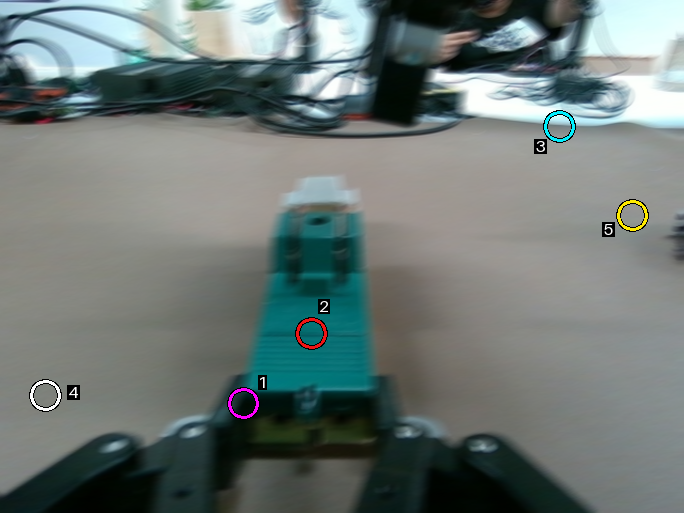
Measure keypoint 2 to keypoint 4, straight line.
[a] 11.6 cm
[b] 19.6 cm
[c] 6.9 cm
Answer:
a
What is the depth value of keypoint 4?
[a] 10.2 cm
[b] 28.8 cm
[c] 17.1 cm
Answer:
c
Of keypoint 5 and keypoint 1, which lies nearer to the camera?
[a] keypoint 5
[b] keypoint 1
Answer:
b
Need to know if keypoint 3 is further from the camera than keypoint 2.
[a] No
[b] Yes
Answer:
b
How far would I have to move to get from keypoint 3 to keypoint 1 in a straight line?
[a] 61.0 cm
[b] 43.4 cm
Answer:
a
